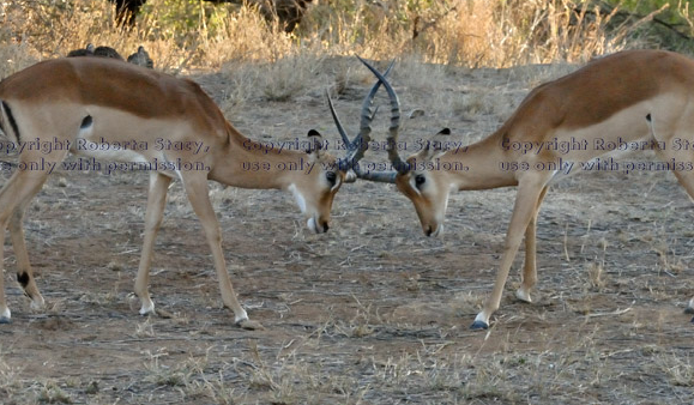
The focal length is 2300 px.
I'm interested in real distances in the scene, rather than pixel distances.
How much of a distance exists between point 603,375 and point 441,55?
15.3 m

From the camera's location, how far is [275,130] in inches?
772

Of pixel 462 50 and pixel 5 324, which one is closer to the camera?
pixel 5 324

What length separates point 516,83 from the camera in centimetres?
2281

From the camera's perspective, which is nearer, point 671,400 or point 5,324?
point 671,400

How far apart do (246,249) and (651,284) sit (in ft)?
9.03

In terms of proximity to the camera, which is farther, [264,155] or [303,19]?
[303,19]

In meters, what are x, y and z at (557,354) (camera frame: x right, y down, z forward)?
(0.99, 0.71, 10.77)

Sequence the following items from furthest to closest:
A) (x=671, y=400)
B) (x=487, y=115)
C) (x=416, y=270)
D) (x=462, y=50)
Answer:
1. (x=462, y=50)
2. (x=487, y=115)
3. (x=416, y=270)
4. (x=671, y=400)

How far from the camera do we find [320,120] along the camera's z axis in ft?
66.1

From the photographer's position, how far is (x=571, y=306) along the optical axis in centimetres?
1265

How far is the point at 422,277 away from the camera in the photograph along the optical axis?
13.8 metres

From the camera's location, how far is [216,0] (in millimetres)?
29687

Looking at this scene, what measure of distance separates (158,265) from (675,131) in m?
3.48

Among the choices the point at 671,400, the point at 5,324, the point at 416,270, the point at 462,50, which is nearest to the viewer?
the point at 671,400

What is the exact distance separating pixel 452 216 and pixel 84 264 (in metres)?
3.22

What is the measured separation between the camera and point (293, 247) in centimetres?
1480

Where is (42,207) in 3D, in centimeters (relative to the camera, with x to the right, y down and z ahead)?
(-209, 4, 1581)

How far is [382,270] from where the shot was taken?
14108mm

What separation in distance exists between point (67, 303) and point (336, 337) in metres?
1.69

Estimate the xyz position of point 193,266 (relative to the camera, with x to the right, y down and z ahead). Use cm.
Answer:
(-94, 39, 1405)

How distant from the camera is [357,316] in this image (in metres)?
12.1

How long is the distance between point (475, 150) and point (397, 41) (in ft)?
41.8
